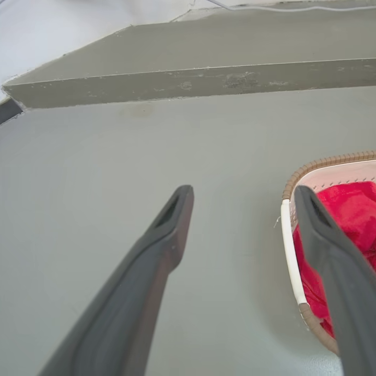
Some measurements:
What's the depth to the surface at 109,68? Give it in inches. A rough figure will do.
26
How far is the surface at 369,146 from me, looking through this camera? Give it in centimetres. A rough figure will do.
46
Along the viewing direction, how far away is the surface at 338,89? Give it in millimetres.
561
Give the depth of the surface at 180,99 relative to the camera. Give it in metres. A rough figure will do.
0.65
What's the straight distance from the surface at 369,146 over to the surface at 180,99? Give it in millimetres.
451
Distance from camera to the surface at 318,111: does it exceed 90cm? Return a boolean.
False
